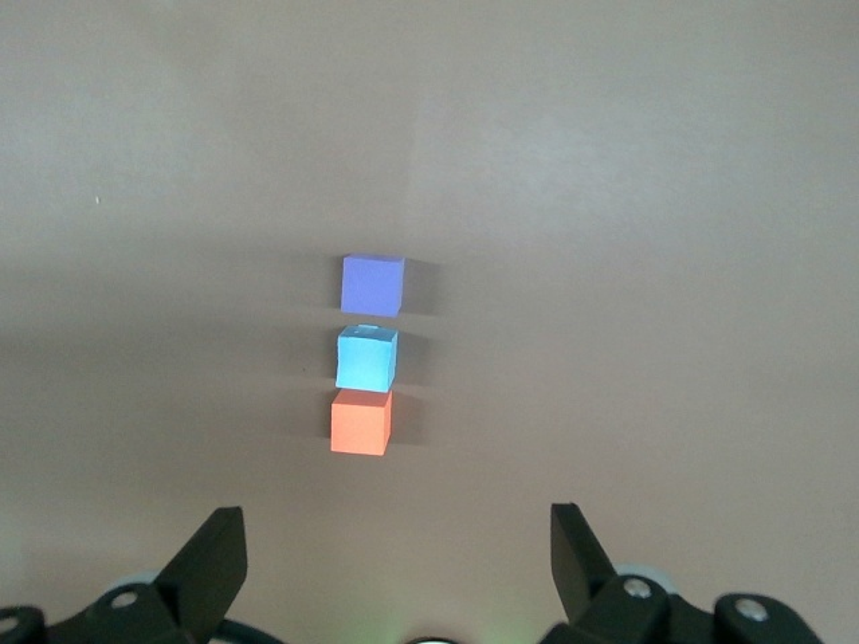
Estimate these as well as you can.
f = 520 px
[request] how far in front of the tool tip is the sky-blue block at (365, 345), along the approach
[reply] 415 mm
